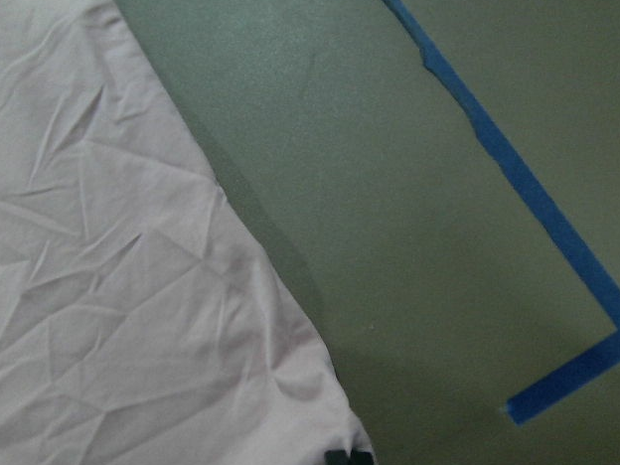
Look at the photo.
How much distance separates the camera from the surface at 316,205?
Answer:
Around 20.4 centimeters.
Does the surface at 286,259 sit beyond the 10 centimeters mark from the camera? True or false?
Answer:
True.
Give me the depth of the surface at 537,69.
Answer:
Around 20.4 centimeters.
What's the depth to the surface at 88,236?
Answer:
Around 21.2 centimeters.
What distance is the surface at 24,333 from the camera at?
Answer:
Around 20.7 centimeters.
